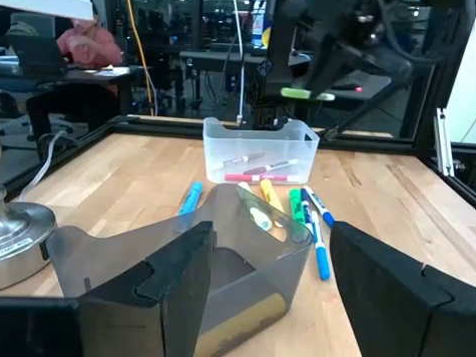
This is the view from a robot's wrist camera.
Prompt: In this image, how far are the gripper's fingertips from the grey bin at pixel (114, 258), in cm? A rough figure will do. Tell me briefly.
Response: My estimate: 27 centimeters.

